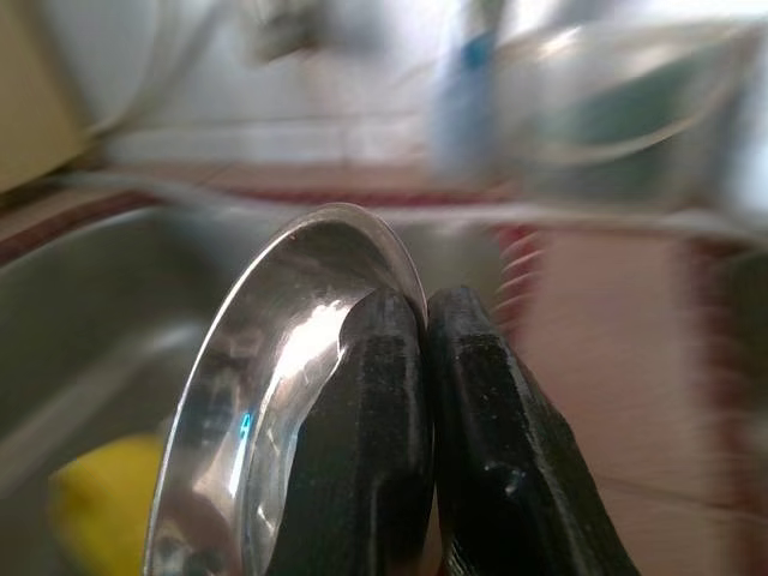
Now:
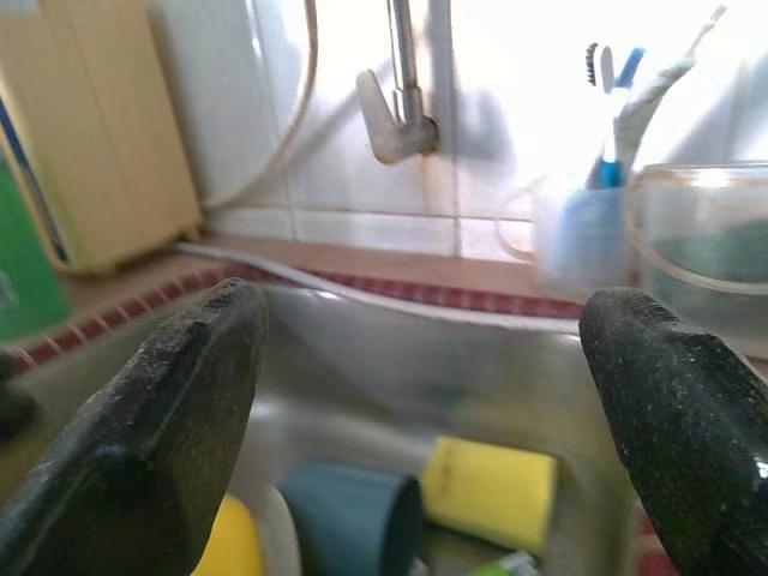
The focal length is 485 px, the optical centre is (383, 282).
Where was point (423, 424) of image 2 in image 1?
hidden
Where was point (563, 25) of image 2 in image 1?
out of view
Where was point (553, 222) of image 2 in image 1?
[434, 112]
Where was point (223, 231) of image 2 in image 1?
[117, 158]
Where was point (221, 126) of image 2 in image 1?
[85, 37]
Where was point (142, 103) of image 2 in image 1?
out of view
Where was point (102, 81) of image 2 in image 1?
out of view
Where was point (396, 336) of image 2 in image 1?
hidden
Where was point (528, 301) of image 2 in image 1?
[416, 195]
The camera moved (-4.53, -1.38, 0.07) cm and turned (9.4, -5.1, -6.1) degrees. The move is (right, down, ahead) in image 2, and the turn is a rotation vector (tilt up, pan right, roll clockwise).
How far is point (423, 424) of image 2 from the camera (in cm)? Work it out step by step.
Match in image 1: hidden, so can't triangulate
Depth by eye ≈ 41.1 cm
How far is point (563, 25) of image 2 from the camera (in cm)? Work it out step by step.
Match in image 1: out of view, so can't triangulate
Depth by eye ≈ 32.9 cm
